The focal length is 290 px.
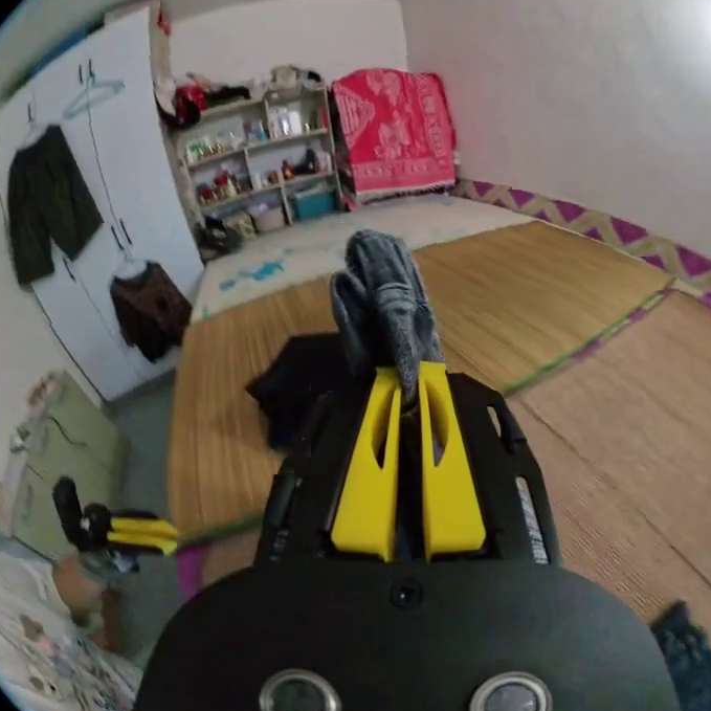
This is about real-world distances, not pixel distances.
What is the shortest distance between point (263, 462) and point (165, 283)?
6.455 ft

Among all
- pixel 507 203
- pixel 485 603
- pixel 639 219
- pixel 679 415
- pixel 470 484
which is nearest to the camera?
pixel 485 603

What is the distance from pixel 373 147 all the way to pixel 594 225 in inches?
66.34

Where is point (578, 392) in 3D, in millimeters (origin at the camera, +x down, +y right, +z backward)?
(90, 549, -594)

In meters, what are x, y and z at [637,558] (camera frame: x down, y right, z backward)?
(0.370, 0.480, -0.284)

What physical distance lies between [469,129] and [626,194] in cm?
137.2

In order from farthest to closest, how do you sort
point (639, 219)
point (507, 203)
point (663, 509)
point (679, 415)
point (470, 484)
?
point (507, 203) → point (639, 219) → point (679, 415) → point (663, 509) → point (470, 484)

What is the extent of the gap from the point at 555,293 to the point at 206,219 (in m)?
2.34

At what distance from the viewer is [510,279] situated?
3.468ft

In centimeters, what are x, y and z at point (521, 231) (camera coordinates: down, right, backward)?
(-73.6, 93.5, -145.1)

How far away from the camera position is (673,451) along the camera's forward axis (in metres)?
0.39

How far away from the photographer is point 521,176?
162.1 centimetres

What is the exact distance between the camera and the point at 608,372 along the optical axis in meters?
0.61

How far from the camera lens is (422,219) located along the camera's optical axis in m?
1.85

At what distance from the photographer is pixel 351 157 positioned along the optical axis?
2007 mm

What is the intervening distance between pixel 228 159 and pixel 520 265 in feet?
7.99

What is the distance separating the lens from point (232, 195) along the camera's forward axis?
2.19 meters

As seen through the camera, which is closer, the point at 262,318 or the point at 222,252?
the point at 262,318

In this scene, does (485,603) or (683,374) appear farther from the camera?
(683,374)

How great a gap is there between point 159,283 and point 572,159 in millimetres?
2895

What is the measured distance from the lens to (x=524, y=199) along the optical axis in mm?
1684

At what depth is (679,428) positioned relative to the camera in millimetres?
419

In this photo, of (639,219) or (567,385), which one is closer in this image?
(567,385)
